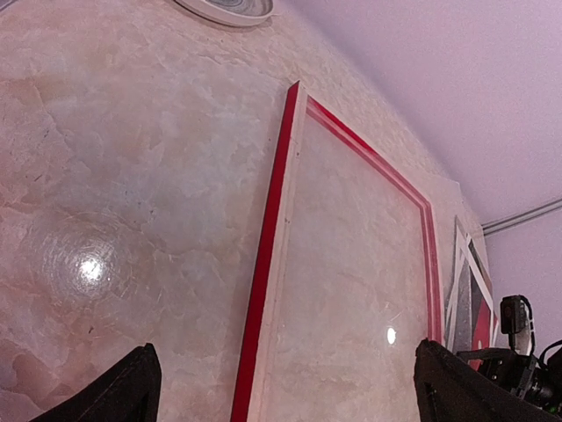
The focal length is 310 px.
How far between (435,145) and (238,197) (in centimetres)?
60.6

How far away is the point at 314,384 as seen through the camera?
0.242m

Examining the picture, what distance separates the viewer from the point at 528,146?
0.600 metres

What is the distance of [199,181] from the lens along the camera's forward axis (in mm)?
237

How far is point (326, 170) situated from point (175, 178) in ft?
0.611

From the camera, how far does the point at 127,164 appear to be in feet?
0.655

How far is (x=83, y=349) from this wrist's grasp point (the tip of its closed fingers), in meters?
0.129

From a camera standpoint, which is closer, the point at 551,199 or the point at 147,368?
the point at 147,368

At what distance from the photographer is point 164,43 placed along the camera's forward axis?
0.836 feet

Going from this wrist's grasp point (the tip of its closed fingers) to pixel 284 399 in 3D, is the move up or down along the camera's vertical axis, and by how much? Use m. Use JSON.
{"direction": "down", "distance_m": 0.099}

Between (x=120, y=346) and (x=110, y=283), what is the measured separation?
3.9cm

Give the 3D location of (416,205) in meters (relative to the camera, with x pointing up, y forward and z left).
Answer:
(0.011, 0.503, -0.233)

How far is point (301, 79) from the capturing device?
393 millimetres

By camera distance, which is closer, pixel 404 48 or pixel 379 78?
pixel 404 48

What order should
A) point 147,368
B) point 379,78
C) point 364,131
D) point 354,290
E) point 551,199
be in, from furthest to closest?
point 551,199 > point 379,78 > point 364,131 > point 354,290 > point 147,368

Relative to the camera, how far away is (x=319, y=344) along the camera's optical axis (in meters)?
0.260

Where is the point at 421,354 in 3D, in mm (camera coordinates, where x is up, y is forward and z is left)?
(-48, 89, -47)

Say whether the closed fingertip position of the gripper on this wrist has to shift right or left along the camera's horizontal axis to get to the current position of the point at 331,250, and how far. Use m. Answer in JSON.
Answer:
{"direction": "right", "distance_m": 0.050}

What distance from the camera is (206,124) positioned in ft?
0.850

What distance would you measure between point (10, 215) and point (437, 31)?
643mm

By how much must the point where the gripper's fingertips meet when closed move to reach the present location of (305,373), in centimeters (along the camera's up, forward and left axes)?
(-8.7, 14.5, -1.9)

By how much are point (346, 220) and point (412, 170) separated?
27.5cm

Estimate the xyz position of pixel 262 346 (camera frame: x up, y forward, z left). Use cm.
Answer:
(-9.4, 20.2, 1.4)

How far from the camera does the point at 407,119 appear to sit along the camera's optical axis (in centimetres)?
63.5

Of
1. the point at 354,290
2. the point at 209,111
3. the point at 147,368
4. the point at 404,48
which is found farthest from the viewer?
the point at 404,48

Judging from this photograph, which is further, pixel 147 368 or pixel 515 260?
pixel 515 260
